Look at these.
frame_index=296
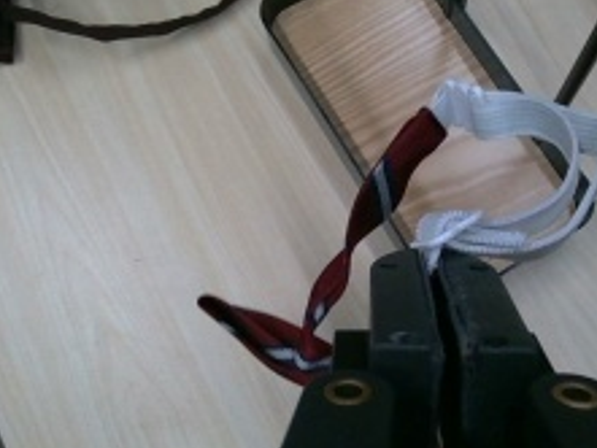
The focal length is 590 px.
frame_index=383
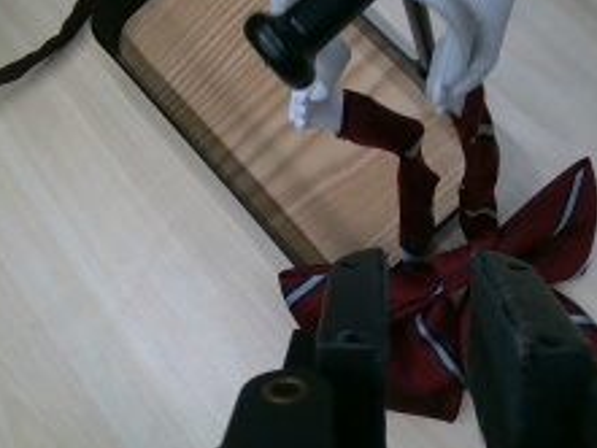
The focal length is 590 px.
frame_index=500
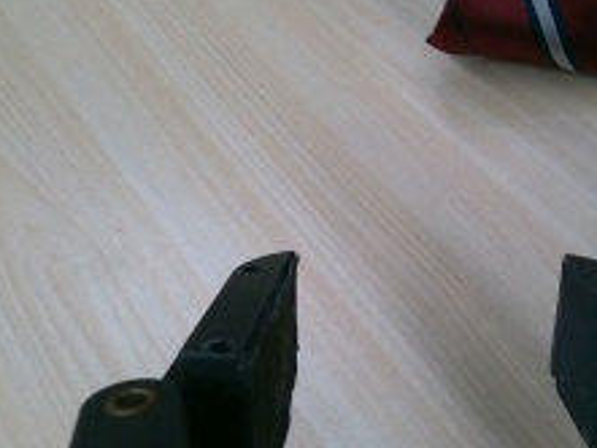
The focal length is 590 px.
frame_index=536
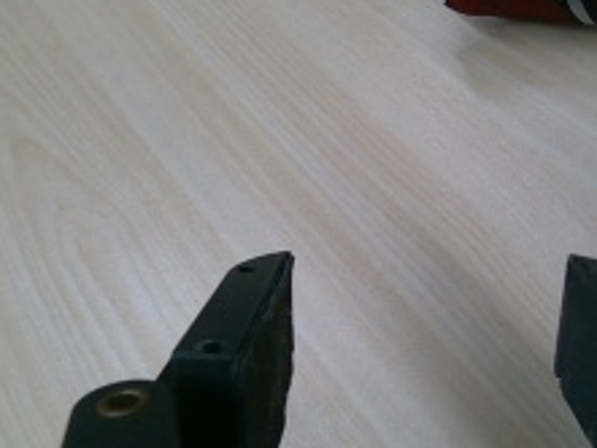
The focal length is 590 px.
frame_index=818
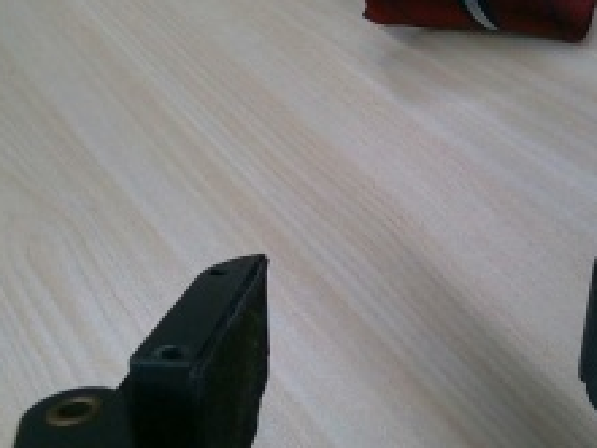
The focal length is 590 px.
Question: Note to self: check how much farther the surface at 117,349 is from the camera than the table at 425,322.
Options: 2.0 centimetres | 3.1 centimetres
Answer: 3.1 centimetres

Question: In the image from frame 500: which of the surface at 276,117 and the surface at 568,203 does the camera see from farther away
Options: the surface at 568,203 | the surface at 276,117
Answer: the surface at 276,117

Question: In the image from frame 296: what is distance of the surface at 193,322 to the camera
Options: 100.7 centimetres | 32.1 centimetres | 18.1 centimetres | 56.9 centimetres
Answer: 32.1 centimetres

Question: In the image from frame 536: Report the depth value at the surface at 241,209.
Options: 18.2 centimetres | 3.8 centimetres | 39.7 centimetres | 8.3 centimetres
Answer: 18.2 centimetres

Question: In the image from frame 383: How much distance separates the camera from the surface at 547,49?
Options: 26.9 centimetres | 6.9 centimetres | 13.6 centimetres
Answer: 26.9 centimetres

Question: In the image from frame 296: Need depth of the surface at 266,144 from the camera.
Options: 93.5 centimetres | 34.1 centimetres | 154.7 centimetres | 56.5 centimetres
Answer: 34.1 centimetres

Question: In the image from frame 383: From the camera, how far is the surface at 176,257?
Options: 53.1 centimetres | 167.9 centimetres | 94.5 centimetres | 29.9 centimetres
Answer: 29.9 centimetres

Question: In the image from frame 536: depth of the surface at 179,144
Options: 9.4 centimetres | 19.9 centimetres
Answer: 19.9 centimetres

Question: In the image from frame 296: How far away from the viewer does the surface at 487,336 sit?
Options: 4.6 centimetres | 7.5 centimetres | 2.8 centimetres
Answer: 7.5 centimetres

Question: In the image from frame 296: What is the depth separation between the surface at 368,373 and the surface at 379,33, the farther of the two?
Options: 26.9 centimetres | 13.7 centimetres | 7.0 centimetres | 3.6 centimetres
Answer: 26.9 centimetres

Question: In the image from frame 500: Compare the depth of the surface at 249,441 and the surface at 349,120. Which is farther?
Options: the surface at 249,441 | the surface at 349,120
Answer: the surface at 349,120

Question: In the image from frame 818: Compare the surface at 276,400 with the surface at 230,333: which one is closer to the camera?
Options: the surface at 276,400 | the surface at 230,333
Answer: the surface at 230,333

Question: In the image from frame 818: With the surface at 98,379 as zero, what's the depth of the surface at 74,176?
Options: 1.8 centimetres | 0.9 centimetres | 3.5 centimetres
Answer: 3.5 centimetres

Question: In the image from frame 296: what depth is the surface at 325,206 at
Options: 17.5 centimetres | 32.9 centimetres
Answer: 32.9 centimetres

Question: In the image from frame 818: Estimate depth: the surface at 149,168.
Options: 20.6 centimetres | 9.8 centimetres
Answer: 20.6 centimetres

